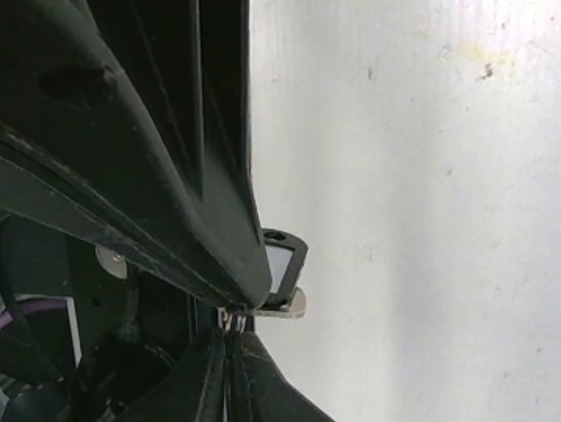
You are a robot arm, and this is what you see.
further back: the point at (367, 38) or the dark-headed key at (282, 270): The point at (367, 38)
